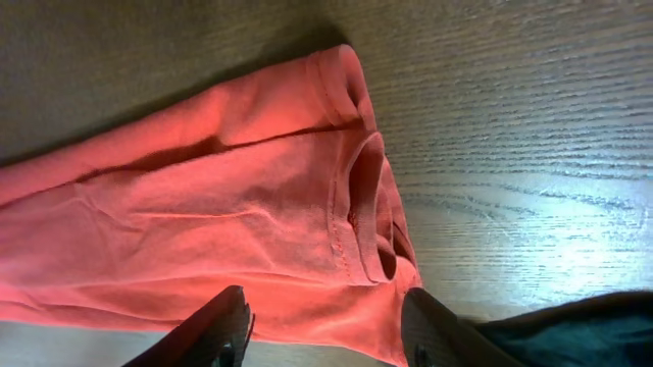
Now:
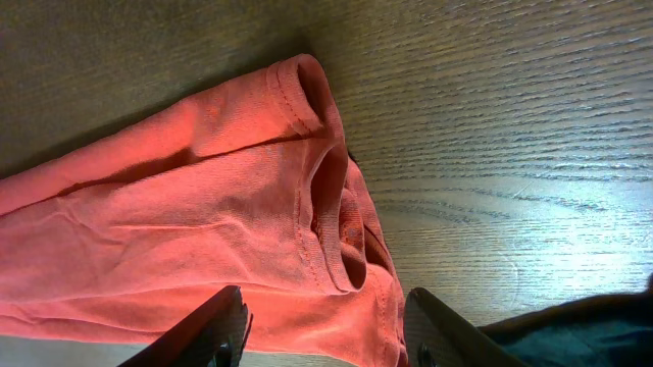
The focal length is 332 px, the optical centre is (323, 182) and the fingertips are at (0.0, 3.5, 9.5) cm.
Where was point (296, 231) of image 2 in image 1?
[330, 222]
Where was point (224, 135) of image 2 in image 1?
[255, 124]
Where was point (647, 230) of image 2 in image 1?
out of view
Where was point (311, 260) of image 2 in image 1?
[344, 251]
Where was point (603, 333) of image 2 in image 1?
[621, 329]
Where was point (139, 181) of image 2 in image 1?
[162, 169]
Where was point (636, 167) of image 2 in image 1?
out of view
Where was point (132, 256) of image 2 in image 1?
[150, 244]
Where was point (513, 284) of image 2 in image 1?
[533, 280]
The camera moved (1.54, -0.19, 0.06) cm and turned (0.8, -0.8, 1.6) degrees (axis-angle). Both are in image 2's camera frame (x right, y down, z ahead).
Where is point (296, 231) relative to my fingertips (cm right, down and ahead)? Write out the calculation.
Match in image 1: (330, 222)
Lens distortion: small
Corrected for the turn = (330, 222) rotated by (-0.8, 0.8, -1.6) degrees = (336, 226)
Parallax in x = 336 - 296 = 40 px
Pixels from centre = 336 - 323 = 13 px
Depth = (focal length * move right - pixels from centre * move ahead) / parallax = (332 * 1.54 - 13 * 0.06) / 40 = (511.28 - 0.78) / 40 = 510.5 / 40 = 12.8 cm
Right of the camera = (x - centre x) * depth / focal length = (296 - 323) * 12.8 / 332 = -1.0 cm
Down from the camera = (y - centre y) * depth / focal length = (231 - 182) * 12.8 / 332 = 1.9 cm
From the fingertips = (right, down, depth) - fingertips = (-1.0, 1.9, 12.8) - (0.0, 3.5, 9.5) = (-1.0, -1.6, 3.3) cm
Between the fingers? no
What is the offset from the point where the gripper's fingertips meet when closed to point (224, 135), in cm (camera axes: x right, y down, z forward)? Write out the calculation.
Match in image 1: (255, 124)
Lens distortion: small
Corrected for the turn = (255, 124) rotated by (-0.8, 0.8, -1.6) degrees = (258, 131)
Parallax in x = 258 - 224 = 34 px
Pixels from centre = 258 - 323 = -65 px
Depth = (focal length * move right - pixels from centre * move ahead) / parallax = (332 * 1.54 - (-65) * 0.06) / 34 = (511.28 - (-3.9)) / 34 = 515.18 / 34 = 15.2 cm
Right of the camera = (x - centre x) * depth / focal length = (224 - 323) * 15.2 / 332 = -4.5 cm
Down from the camera = (y - centre y) * depth / focal length = (135 - 182) * 15.2 / 332 = -2.2 cm
From the fingertips = (right, down, depth) - fingertips = (-4.5, -2.2, 15.2) - (0.0, 3.5, 9.5) = (-4.5, -5.7, 5.7) cm
Between the fingers? no
